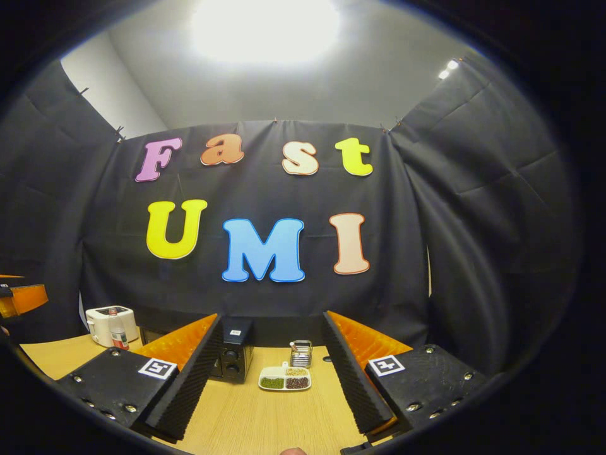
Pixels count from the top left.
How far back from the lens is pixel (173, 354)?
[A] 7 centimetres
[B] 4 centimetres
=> A
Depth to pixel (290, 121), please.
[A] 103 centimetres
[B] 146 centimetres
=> A
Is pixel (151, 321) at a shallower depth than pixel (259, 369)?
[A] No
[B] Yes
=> A
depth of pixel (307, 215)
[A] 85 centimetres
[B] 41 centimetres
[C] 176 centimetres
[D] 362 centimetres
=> A
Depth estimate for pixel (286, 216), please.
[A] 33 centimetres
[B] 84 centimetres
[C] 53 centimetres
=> B
